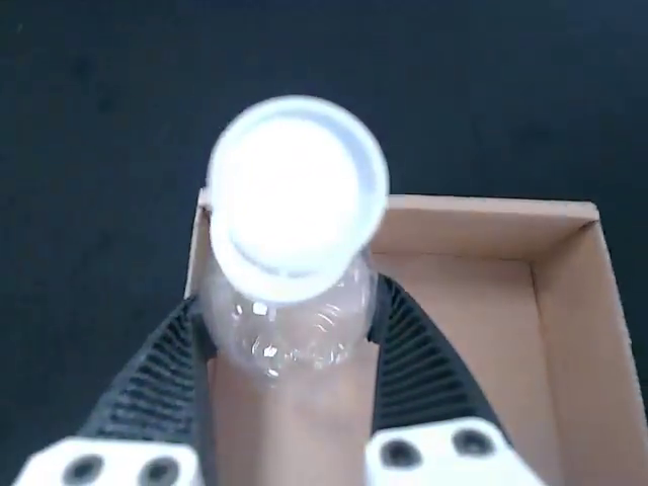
Relative to the camera, the box at (486, 228) sits at a depth of 18.5 centimetres.
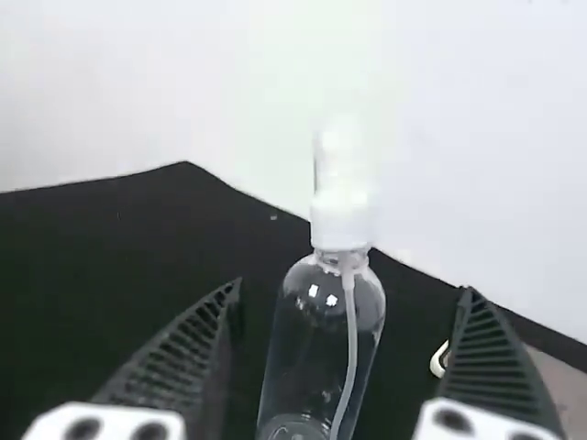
Relative to the camera, pixel (126, 320) sits at a depth of 25.2 centimetres.
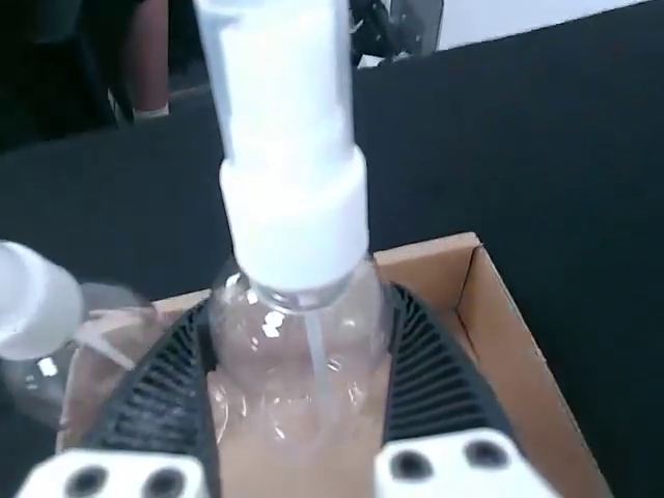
Relative to the camera, pixel (509, 364) sits at a depth of 16.7 centimetres.
